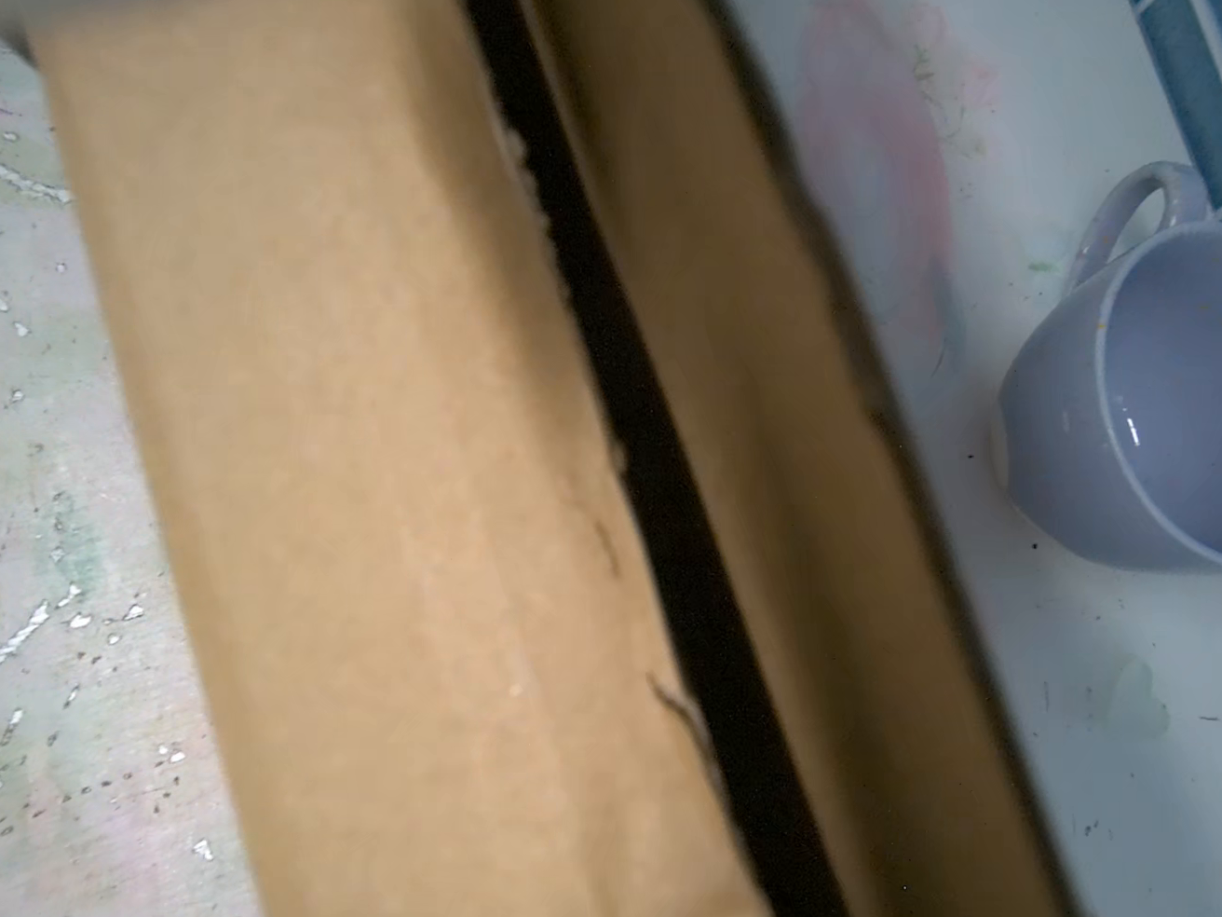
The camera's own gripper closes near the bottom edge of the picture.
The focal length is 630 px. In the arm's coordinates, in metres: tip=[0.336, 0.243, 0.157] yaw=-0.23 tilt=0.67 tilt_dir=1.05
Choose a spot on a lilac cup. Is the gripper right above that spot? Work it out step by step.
Lilac cup: at (1204, 403)
Where the gripper would land: (540, 763)
Offset right in the picture ≈ 0.272 m
Offset up in the picture ≈ 0.137 m
Picture right, in the arm's axes = (cos(yaw), sin(yaw)) = (cos(-0.23), sin(-0.23)) = (0.974, -0.228)
Picture up, in the arm's axes = (-sin(yaw), cos(yaw)) = (0.228, 0.974)
Move = offset right × picture right + offset up × picture up = 0.272 × (0.974, -0.228) + 0.137 × (0.228, 0.974) = (0.296, 0.071) m
New position = tip + move = (0.336, 0.243) + (0.296, 0.071) = (0.632, 0.314) m
Distance to move = √(0.296² + 0.071²) = 0.304 m
Lined up (within 0.02 m)? 0.304 ≥ 0.02, so no
